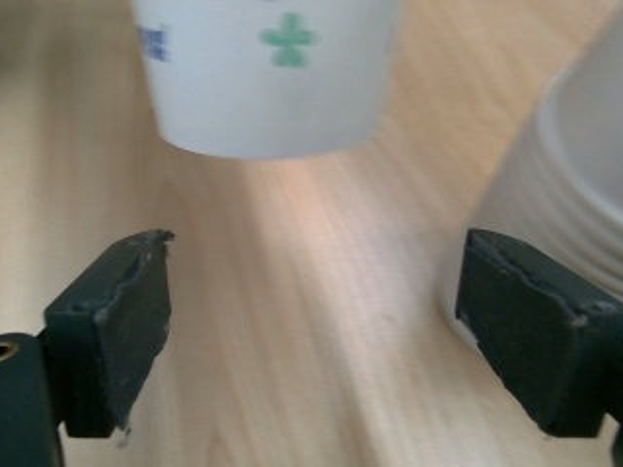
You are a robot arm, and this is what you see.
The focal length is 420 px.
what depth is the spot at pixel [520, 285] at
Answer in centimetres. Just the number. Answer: 8.1
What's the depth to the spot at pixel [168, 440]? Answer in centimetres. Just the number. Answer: 15.5
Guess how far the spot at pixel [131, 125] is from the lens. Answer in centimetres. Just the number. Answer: 24.0
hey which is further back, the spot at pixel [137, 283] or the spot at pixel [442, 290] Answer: spot at pixel [442, 290]
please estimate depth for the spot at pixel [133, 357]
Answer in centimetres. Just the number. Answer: 7.7
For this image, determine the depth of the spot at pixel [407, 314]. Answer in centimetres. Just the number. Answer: 18.3
